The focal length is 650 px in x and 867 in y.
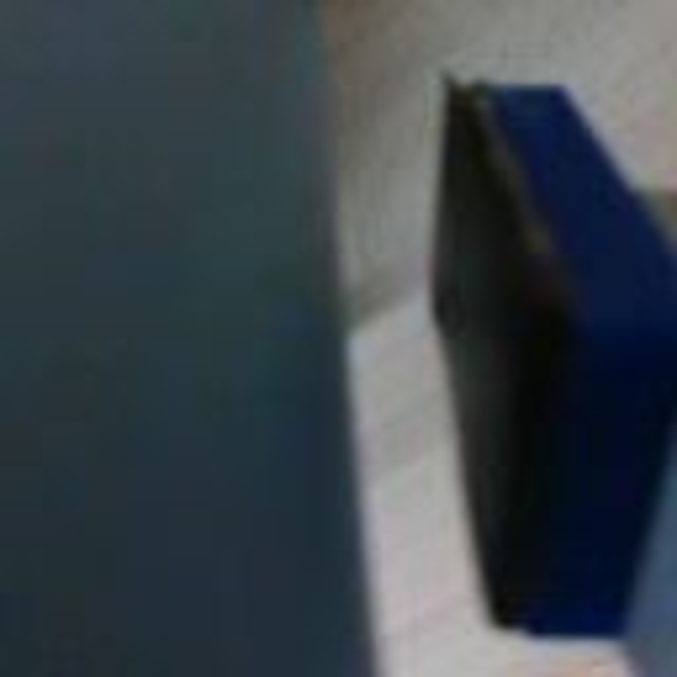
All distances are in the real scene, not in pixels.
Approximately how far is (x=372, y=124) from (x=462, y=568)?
87mm

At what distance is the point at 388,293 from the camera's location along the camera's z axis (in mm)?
123

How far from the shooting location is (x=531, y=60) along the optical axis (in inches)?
4.18

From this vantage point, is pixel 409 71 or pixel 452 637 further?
pixel 452 637

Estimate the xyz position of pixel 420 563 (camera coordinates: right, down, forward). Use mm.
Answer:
(19, 40, 156)

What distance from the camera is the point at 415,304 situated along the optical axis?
12.5 centimetres

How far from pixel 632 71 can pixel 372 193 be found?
45 millimetres

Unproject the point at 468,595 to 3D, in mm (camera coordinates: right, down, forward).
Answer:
(32, 47, 161)

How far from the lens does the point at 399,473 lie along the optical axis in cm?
14.4

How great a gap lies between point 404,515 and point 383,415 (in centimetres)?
2.3

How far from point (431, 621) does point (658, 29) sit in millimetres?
112

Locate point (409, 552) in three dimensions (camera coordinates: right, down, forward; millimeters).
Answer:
(17, 38, 154)

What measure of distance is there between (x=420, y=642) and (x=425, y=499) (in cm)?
3.7

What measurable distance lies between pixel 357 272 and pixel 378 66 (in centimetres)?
2.8

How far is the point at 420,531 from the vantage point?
0.15 m

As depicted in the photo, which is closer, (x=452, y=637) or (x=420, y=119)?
(x=420, y=119)

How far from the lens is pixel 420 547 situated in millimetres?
154

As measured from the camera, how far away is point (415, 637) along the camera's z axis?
16.7 centimetres

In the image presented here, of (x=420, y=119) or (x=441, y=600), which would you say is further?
(x=441, y=600)

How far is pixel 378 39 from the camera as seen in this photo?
0.10 m

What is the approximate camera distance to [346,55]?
10.4 cm
